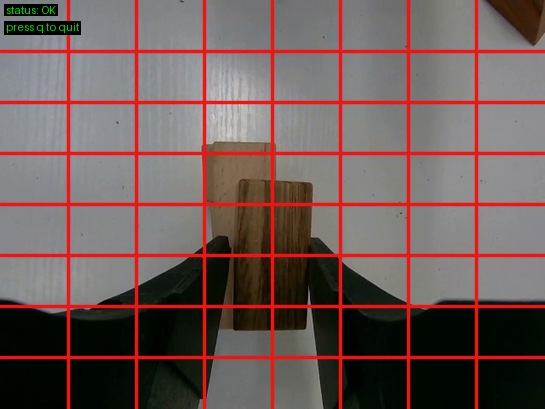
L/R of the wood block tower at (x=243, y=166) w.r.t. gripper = Left.
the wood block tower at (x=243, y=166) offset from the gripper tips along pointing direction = 3 centimetres.
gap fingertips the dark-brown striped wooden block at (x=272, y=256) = 2 centimetres.
